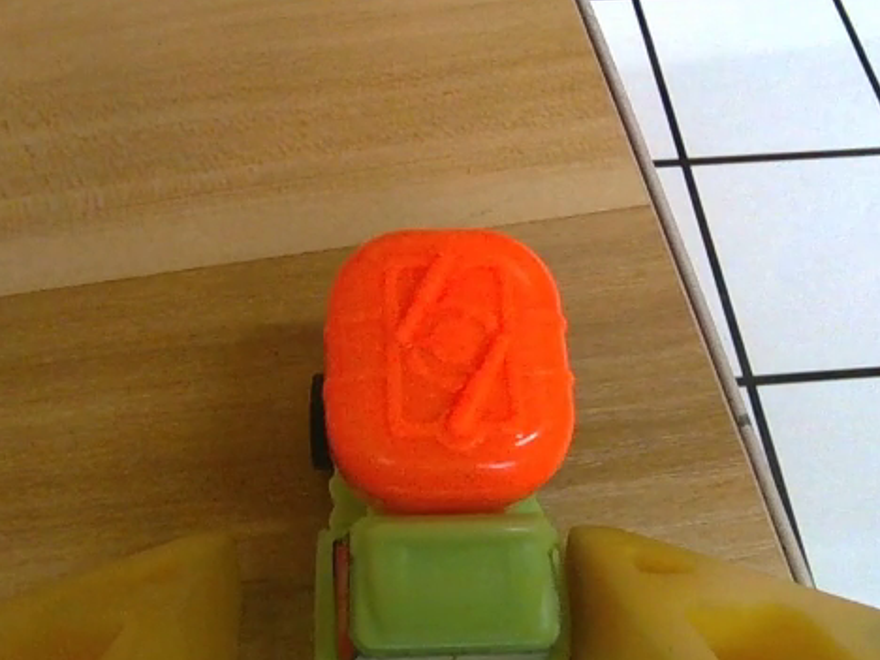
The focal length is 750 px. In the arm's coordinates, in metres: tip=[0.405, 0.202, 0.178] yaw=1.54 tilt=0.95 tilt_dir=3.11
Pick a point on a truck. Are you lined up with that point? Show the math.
Truck: at (444, 476)
Going straight down, the gripper lands at: (399, 569)
Error right in the picture: about 0.005 m
Error up in the picture: about 0.004 m
Picture right, in the arm's axes = (cos(yaw), sin(yaw)) = (cos(1.54), sin(1.54)) = (0.031, 1.000)
Picture up, in the arm's axes = (-sin(yaw), cos(yaw)) = (-1.000, 0.031)
Move = error right * picture right + error up * picture up = 0.005 * (0.031, 1.000) + 0.004 * (-1.000, 0.031) = (-0.004, 0.005) m
Goal = tip + move = (0.405, 0.202) + (-0.004, 0.005) = (0.401, 0.207) m
Distance to move = sqrt((-0.004)^2 + 0.005^2) = 0.006 m
Lined up (within 0.02 m)? 0.006 < 0.02, so yes
